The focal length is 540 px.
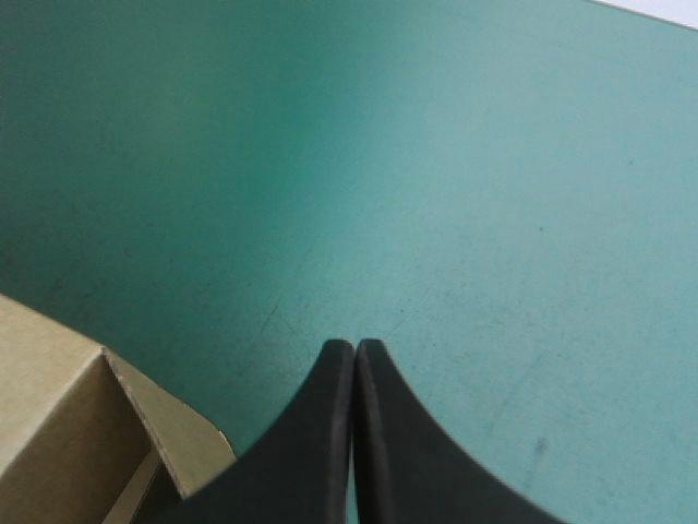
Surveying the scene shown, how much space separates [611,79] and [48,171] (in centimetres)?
45.0

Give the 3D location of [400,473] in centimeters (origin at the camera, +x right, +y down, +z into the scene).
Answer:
(0.7, 3.1, 7.0)

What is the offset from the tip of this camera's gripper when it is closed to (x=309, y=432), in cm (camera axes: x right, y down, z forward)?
(-0.7, -0.3, -4.2)

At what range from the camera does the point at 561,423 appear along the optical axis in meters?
0.346

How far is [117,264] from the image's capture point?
0.400m

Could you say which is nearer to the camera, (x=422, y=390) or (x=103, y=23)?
(x=422, y=390)

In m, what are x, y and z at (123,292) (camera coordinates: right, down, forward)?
(-0.162, 0.040, 0.392)

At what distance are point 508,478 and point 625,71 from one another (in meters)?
0.320

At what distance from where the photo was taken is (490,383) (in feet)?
1.170

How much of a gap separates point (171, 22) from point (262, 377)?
314 mm

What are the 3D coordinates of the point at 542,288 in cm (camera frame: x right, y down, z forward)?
(13.5, 3.6, 37.6)

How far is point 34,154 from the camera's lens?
43.4 centimetres

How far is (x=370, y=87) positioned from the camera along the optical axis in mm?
439

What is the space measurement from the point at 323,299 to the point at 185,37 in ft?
0.854

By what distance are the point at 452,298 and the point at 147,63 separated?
0.317 m

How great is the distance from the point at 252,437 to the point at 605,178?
311mm

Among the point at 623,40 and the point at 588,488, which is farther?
the point at 623,40

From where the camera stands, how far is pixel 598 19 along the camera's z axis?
451 mm

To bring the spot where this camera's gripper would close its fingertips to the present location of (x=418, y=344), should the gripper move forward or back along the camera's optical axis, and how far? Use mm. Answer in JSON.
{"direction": "forward", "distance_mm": 245}

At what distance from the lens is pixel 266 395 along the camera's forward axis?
0.362 meters

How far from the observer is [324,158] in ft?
1.376

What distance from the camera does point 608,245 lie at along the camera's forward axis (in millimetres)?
384

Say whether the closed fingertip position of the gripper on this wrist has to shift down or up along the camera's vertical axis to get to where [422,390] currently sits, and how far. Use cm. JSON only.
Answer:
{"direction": "down", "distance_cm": 7.0}

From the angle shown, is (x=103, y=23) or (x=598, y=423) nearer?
(x=598, y=423)

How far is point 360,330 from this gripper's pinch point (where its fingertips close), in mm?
253
